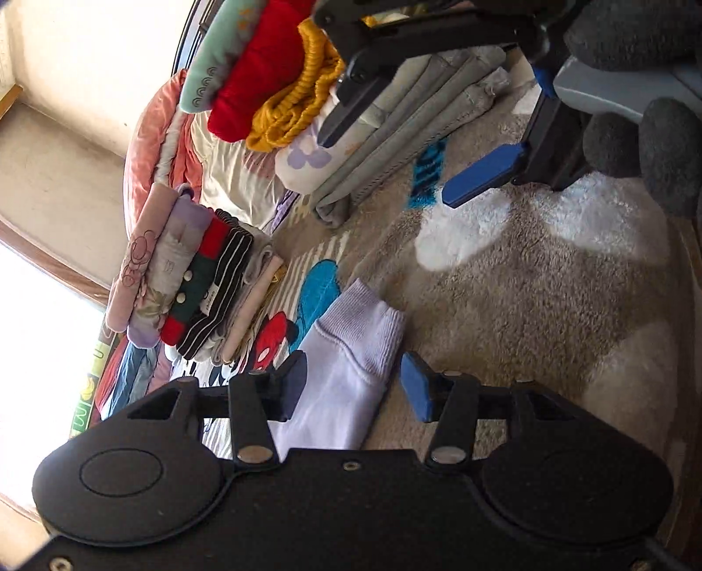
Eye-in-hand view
Taking depth into account, pixel (238, 388) and pixel (395, 112) are 25 centimetres apart.
Measured point to point, pixel (388, 150) and pixel (261, 262) are 24 centimetres apart.
The Euclidean distance from pixel (229, 36) to pixel (367, 305) measures 28 centimetres.
Relative to the camera, pixel (367, 305) sits at a depth of 21 centimetres.
Pixel (261, 262) is at a depth of 43 centimetres.
Depth-wise, of pixel (388, 150) and pixel (238, 388), the nearer is pixel (238, 388).
